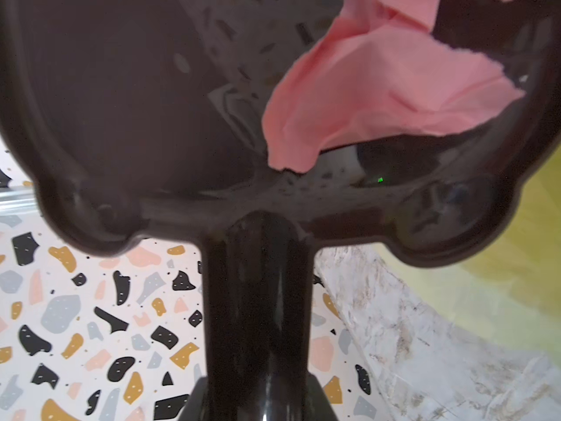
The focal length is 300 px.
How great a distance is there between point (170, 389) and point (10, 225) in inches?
15.24

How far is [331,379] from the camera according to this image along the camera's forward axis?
543 millimetres

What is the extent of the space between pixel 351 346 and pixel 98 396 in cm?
45.4

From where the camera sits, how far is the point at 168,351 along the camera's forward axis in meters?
0.472

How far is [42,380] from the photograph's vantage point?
15.29 inches

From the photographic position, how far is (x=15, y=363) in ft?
1.269

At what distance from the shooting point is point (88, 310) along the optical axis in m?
0.459

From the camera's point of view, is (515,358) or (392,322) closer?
(515,358)

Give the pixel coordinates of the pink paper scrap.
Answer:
(384, 86)

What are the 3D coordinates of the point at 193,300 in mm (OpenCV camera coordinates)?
(-164, 157, 532)

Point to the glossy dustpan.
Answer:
(133, 86)

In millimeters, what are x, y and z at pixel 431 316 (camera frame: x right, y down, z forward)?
(196, 132, 405)

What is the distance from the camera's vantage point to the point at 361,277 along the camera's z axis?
0.498m

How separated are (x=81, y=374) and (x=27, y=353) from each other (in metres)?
0.085

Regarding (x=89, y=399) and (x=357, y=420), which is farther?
(x=357, y=420)

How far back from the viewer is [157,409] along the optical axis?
1.384 feet

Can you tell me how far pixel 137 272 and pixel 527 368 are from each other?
1.828 feet

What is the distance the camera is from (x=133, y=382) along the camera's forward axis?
0.430m
